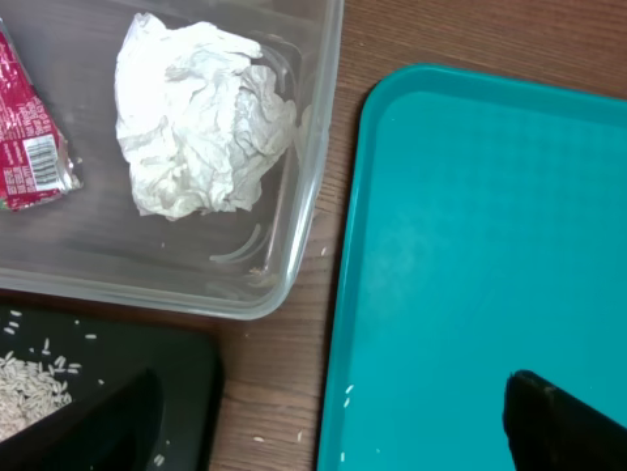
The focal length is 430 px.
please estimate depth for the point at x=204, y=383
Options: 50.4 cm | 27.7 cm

27.7 cm

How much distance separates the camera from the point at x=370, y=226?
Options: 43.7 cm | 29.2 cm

29.2 cm

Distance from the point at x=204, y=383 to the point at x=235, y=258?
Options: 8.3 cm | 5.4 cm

8.3 cm

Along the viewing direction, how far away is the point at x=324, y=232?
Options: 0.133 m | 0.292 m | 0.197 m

0.292 m

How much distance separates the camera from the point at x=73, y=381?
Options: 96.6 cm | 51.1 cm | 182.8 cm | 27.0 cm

27.0 cm

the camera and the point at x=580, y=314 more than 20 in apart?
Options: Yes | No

No

